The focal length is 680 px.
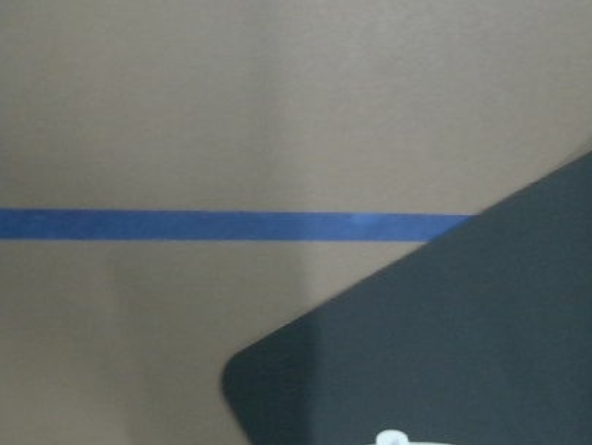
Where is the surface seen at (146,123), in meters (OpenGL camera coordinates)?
(-0.049, 0.033, -0.234)

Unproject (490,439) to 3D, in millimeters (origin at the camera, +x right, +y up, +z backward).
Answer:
(71, -79, -238)

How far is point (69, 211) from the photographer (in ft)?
0.75

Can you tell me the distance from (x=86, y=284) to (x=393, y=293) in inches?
4.08

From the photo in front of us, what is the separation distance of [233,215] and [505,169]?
0.331ft

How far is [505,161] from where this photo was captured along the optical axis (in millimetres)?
248

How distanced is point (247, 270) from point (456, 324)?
7.7 cm

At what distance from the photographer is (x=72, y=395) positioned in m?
0.23

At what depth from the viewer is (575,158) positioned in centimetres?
25.1

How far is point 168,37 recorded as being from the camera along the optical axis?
23.6 cm

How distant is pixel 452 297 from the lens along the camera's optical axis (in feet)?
0.79

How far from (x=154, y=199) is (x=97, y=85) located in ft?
0.14

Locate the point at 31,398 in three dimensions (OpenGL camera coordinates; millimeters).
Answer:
(-86, -57, -224)

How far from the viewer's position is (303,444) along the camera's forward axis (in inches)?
9.13

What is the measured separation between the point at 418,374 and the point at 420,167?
2.92 inches

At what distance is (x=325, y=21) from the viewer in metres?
0.24

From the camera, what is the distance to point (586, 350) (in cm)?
24.2

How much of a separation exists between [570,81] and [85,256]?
186 mm
